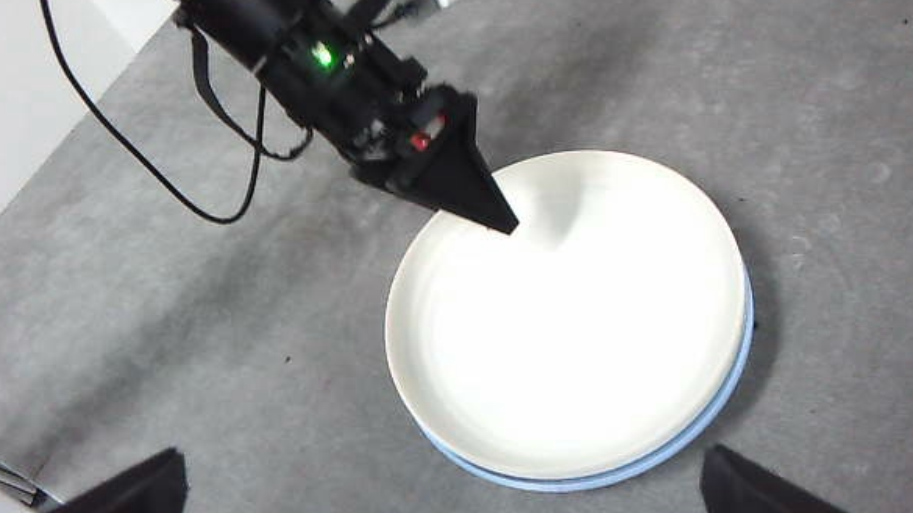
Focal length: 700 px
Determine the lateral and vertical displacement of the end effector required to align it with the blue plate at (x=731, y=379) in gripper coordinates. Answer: Right 142 millimeters; down 90 millimeters.
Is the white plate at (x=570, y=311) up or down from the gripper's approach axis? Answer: Down.
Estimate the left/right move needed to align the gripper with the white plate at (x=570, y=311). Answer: Right 74 millimeters.
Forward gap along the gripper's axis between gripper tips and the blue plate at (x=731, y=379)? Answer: Around 206 millimeters.
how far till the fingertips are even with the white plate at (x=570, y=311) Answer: Around 279 millimeters.
